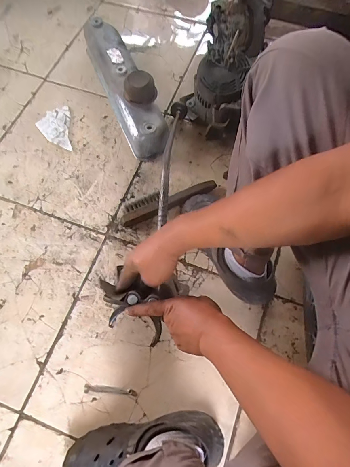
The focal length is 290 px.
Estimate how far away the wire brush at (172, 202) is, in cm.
71.5
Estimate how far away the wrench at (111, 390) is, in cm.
58.6
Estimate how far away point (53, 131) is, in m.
0.821
